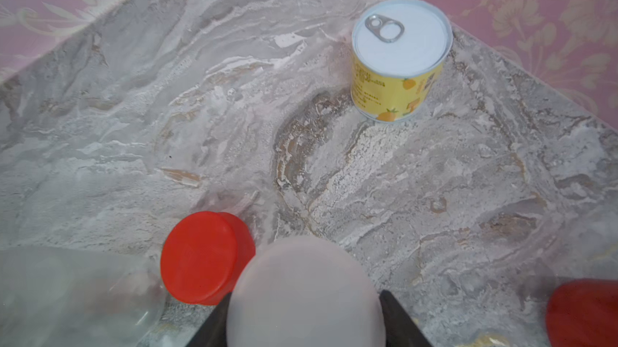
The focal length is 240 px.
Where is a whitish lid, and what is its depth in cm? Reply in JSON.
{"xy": [406, 56], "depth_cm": 18.5}
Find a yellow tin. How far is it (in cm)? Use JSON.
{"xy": [402, 33], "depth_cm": 19.2}
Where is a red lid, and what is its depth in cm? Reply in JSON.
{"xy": [208, 250], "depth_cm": 19.1}
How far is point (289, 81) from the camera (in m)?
0.27
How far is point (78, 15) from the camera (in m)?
0.38
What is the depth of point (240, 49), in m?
0.30
